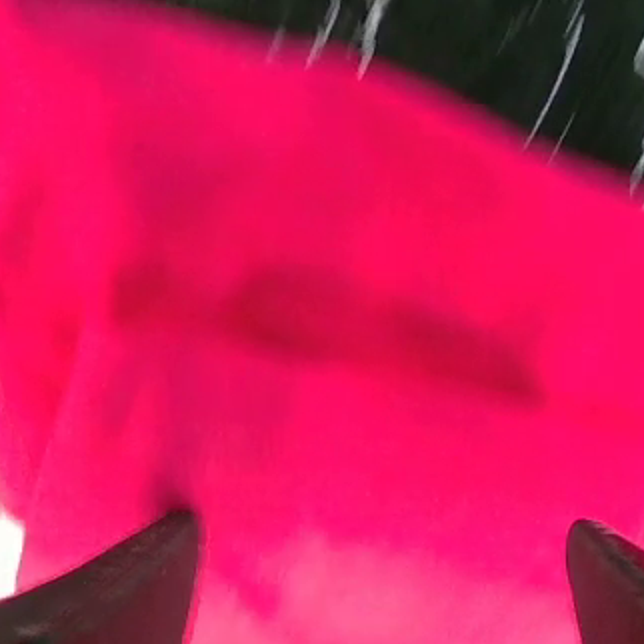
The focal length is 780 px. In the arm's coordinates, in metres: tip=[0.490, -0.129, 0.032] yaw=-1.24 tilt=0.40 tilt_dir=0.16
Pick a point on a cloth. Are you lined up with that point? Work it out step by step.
Cloth: pixel (215, 273)
Spot straight below the gripper: (380, 510)
Error right in the picture ≈ -0.029 m
Error up in the picture ≈ 0.049 m
Picture right, in the arm's axes = (cos(yaw), sin(yaw)) = (cos(-1.24), sin(-1.24)) = (0.325, -0.946)
Picture up, in the arm's axes = (-sin(yaw), cos(yaw)) = (0.946, 0.325)
Move = error right × picture right + error up × picture up = -0.029 × (0.325, -0.946) + 0.049 × (0.946, 0.325) = (0.037, 0.043) m
Target = tip + move = (0.490, -0.129) + (0.037, 0.043) = (0.527, -0.086) m
Length of the move = √(0.037² + 0.043²) = 0.057 m
Lined up (within 0.02 m)? 0.057 ≥ 0.02, so no
